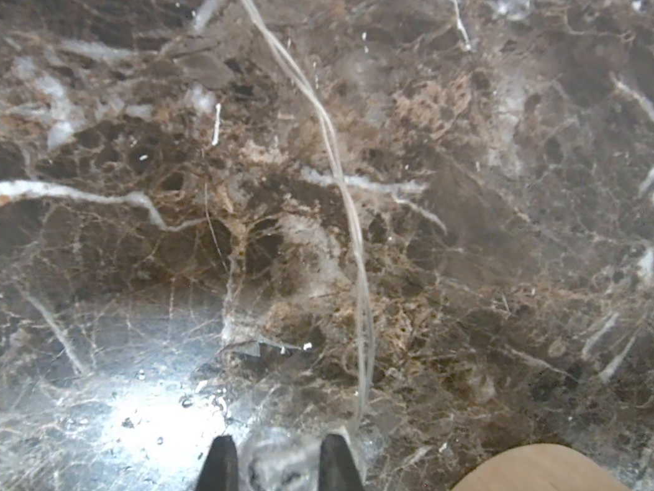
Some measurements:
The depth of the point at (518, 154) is seventeen centimetres.
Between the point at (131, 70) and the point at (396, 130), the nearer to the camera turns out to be the point at (131, 70).
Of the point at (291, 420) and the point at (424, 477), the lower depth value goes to the point at (291, 420).
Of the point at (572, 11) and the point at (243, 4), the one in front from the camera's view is the point at (243, 4).
